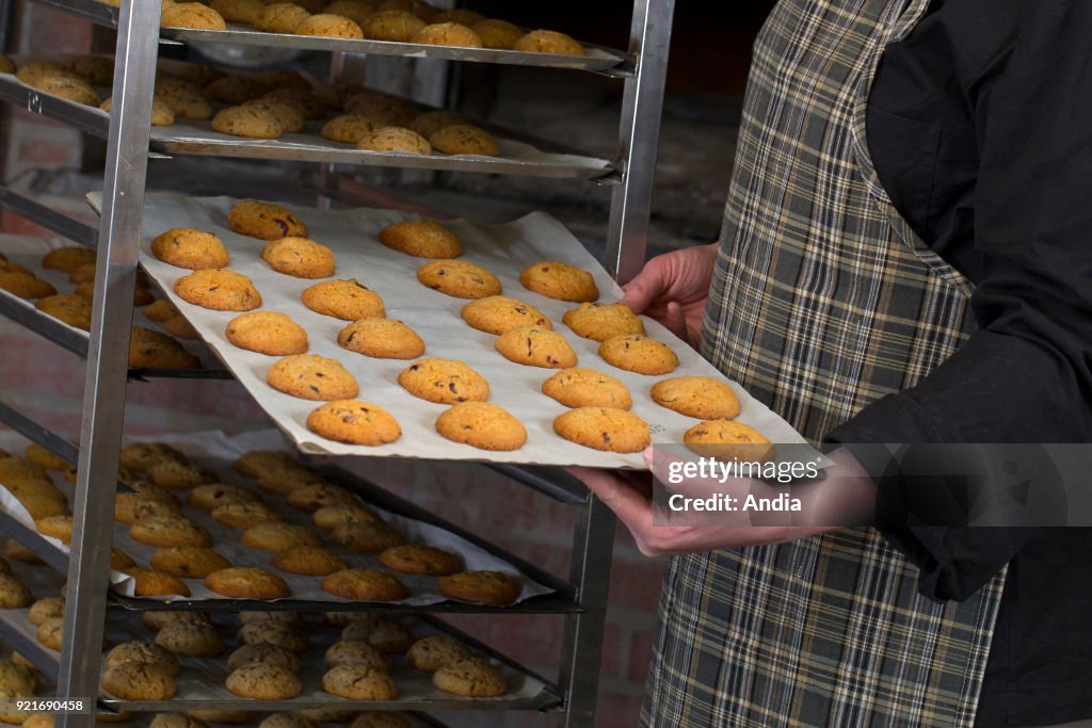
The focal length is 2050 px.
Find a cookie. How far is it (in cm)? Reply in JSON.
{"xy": [354, 422], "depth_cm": 134.2}
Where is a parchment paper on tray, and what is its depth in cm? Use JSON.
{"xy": [434, 330], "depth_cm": 157.1}
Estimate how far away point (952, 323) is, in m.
1.40
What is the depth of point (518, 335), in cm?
153.5
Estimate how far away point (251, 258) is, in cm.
161.9
